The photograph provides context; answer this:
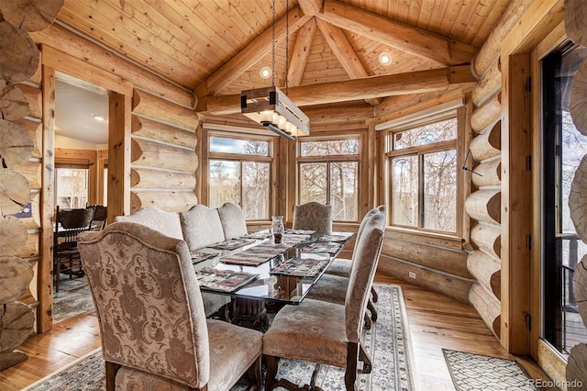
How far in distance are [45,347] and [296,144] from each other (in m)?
4.31

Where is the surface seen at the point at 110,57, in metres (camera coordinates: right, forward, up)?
(-2.11, 3.25, 1.59)

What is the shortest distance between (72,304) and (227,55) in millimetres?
3834

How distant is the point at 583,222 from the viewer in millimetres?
1184

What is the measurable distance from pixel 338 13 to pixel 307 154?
7.88ft

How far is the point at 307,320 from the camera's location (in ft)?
5.49

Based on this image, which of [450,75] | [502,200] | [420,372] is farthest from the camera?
[450,75]

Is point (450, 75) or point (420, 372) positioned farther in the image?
point (450, 75)

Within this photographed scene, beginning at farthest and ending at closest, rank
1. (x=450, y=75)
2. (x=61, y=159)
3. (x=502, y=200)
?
1. (x=61, y=159)
2. (x=450, y=75)
3. (x=502, y=200)

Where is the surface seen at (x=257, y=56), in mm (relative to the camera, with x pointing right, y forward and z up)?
(-532, 4141, 2040)

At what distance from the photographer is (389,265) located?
4.51m

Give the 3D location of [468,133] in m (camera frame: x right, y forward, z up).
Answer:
(2.14, 3.45, 0.76)

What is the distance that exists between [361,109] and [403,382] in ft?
13.5

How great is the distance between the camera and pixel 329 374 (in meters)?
2.00

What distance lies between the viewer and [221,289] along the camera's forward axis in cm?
151

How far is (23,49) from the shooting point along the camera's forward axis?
208 cm

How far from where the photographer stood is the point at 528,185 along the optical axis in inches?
87.8

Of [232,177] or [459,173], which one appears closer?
[459,173]

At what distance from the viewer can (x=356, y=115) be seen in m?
4.98

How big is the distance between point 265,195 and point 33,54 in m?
3.75

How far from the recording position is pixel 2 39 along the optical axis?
6.63 ft

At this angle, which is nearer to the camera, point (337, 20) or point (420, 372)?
point (420, 372)

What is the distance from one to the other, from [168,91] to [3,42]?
83.3 inches
